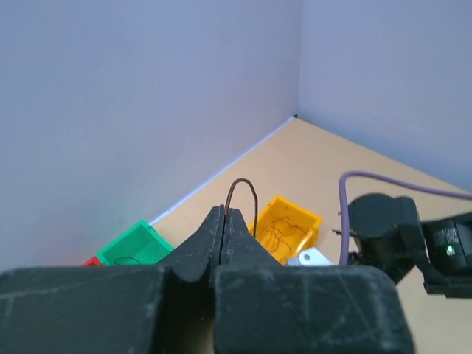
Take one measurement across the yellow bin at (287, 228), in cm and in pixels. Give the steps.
Physical size ~ 12.9 cm
Edges: (258, 218), (312, 246)
Size in the image = sqrt((312 - 258)**2 + (246 - 218)**2) = 61 px
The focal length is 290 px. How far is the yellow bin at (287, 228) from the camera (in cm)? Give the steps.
Distance from the camera = focal length * physical size / size in the image = 290 * 12.9 / 61 = 61.3 cm
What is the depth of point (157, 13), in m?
0.499
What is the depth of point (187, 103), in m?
0.643
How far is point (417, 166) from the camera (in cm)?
79.2
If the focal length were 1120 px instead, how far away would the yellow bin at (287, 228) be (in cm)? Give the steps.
Distance from the camera = focal length * physical size / size in the image = 1120 * 12.9 / 61 = 236.9 cm
